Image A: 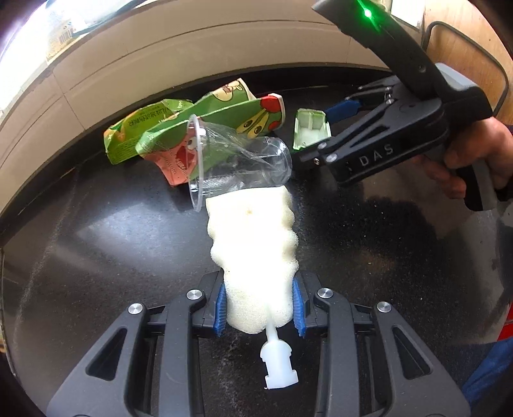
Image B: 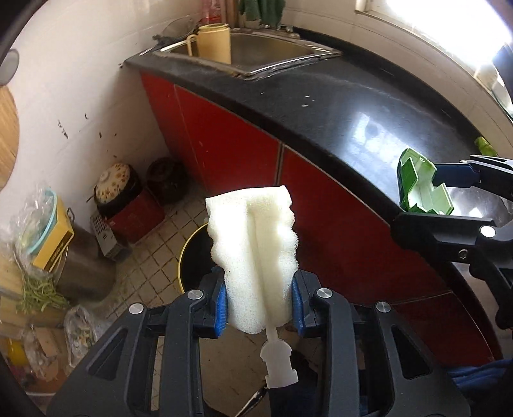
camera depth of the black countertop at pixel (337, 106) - 24.9 cm.
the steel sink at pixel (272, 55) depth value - 51.0 cm.
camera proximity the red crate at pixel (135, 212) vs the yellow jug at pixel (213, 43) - The yellow jug.
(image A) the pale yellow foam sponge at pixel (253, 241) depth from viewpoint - 9.9 cm.
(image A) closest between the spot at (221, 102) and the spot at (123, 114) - The spot at (221, 102).
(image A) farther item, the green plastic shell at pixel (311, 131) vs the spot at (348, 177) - The green plastic shell at pixel (311, 131).
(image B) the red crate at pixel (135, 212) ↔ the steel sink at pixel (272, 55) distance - 86.0 cm.
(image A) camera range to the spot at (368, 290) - 12.5 cm.
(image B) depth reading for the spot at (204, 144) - 55.3 cm.
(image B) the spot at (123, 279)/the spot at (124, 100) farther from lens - The spot at (123, 279).
